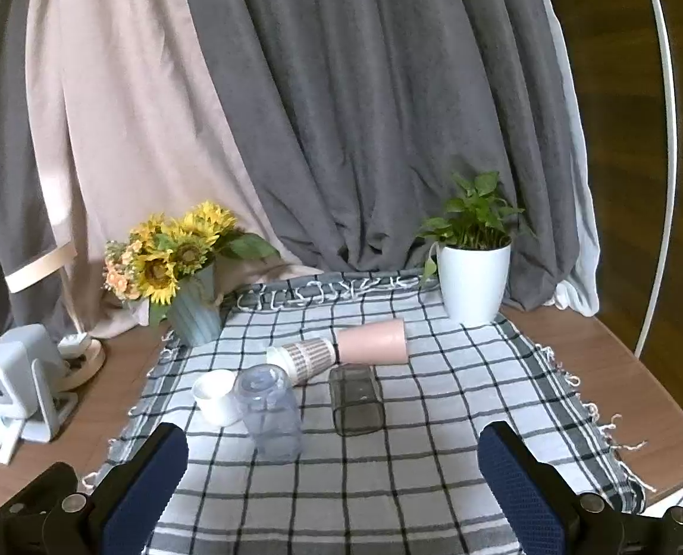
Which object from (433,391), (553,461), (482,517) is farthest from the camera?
(433,391)

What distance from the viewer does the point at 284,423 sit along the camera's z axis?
396 mm

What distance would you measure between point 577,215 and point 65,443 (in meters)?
1.067

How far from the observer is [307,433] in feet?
1.517

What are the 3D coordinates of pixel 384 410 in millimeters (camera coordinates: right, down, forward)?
(62, 185, 487)

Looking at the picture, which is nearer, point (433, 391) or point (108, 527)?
point (108, 527)

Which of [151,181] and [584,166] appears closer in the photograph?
[584,166]

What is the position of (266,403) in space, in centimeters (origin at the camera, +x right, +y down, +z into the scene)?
(-8.2, 13.6, 37.6)

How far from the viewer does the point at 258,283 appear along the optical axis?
0.829 metres

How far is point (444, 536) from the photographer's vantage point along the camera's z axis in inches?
11.58

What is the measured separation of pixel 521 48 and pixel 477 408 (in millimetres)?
614

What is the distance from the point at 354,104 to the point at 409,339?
46.3 cm

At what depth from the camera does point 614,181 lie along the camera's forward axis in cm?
51.5

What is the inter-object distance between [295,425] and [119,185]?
2.076 feet

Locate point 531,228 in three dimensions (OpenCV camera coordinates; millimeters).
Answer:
(369, -103, 642)

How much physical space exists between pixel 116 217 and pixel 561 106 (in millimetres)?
930

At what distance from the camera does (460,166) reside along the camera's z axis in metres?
0.672

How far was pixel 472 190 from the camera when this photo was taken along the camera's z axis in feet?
2.065

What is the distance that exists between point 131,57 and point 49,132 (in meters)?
0.263

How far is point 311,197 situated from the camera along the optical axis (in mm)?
734

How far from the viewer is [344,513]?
0.340 m

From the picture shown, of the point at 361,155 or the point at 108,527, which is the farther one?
the point at 361,155

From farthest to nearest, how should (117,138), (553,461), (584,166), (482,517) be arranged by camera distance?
(117,138), (584,166), (553,461), (482,517)
